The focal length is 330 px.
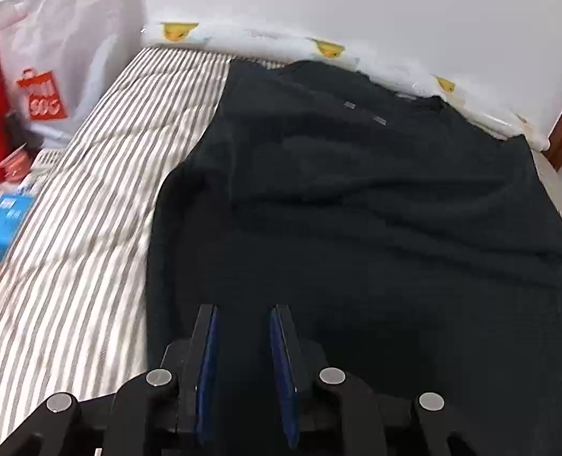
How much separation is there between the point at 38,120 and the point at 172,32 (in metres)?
0.267

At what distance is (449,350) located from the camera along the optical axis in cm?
19.8

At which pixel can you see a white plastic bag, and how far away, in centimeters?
(62,41), 33.1 centimeters

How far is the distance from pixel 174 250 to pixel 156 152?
11.7 cm

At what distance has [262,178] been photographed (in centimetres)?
24.1

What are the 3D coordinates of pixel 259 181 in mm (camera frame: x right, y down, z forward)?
(-16, -34, 238)

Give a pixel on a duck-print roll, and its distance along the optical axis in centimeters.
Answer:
[329,47], 47.1 centimeters

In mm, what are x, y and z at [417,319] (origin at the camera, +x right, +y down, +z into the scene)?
(98, 64, 209)

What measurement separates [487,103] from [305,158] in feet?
1.765

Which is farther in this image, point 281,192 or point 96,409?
point 281,192

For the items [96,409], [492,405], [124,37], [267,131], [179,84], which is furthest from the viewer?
[124,37]

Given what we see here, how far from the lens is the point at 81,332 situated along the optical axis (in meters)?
0.155

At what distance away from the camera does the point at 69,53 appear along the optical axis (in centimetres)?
35.1

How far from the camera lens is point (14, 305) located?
14.9 cm

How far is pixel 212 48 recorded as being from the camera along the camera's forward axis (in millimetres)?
442

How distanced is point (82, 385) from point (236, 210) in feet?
0.496

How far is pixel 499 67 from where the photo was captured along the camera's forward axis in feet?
1.712

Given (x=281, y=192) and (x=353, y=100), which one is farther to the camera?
(x=353, y=100)

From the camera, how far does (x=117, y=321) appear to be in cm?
16.6

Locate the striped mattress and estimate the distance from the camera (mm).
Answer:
[78,233], 197 mm

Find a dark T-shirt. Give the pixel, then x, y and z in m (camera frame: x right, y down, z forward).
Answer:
[382, 223], at (0.086, -0.004, 0.266)
